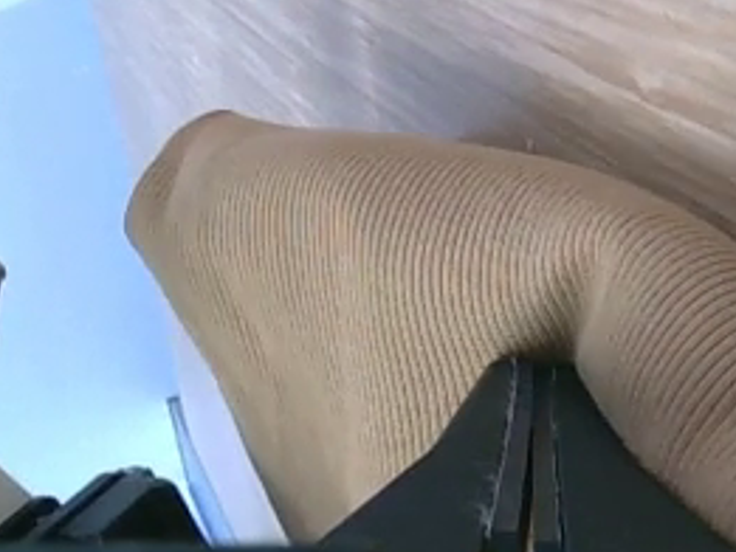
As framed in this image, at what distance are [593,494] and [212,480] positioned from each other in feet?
2.302

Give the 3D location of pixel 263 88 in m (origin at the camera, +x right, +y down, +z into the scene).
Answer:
(-0.028, -0.053, 0.319)

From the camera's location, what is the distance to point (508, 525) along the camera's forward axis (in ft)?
0.283

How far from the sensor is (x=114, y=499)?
8.84 inches

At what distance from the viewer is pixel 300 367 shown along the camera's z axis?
17.4 centimetres

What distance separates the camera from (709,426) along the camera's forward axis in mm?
104

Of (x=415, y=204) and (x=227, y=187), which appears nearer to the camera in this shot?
(x=415, y=204)

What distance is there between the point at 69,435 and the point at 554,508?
2.923ft

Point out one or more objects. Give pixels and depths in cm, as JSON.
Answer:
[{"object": "cloth", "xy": [382, 274], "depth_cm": 14.9}]

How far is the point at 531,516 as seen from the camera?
0.093m

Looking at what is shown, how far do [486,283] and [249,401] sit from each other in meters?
0.069

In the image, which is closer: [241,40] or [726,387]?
[726,387]

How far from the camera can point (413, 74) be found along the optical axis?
0.204 m

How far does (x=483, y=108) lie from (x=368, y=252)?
0.040m

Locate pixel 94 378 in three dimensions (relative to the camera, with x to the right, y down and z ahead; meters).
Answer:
(-0.212, 0.081, 0.924)

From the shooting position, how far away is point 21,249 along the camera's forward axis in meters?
0.860

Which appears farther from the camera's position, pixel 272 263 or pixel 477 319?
pixel 272 263

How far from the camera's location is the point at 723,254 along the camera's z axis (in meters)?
0.113
